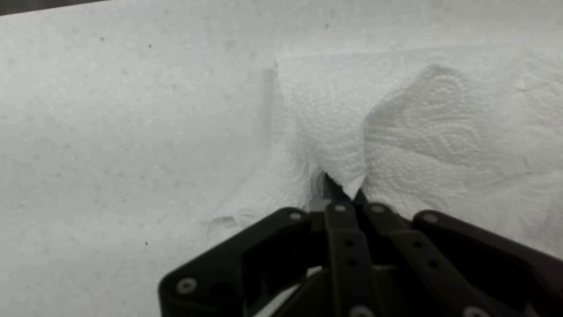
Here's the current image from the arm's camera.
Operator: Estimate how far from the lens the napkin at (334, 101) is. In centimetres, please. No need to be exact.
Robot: about 14 centimetres
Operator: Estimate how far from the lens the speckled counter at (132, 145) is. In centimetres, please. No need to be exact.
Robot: about 17 centimetres
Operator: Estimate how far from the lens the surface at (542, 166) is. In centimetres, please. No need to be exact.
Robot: about 16 centimetres
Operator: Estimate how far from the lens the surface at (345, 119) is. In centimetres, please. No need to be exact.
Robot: about 14 centimetres
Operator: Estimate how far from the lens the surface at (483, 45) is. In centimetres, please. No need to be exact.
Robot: about 15 centimetres
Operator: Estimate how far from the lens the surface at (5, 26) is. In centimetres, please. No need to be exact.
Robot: about 16 centimetres
